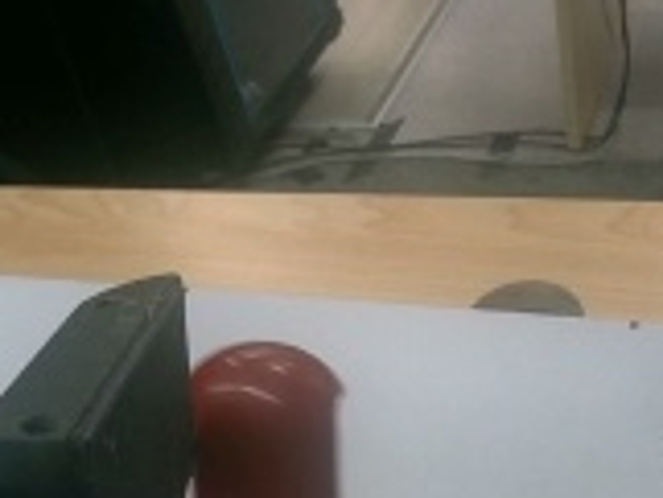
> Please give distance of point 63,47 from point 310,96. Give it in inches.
About 26.2 in.
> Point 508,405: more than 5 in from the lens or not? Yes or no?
yes
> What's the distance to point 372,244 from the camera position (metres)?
0.442 m.
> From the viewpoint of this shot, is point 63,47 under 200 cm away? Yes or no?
yes
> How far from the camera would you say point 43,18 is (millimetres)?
About 1395 mm from the camera.
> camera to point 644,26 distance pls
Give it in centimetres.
The camera is 187.1 cm from point 644,26.
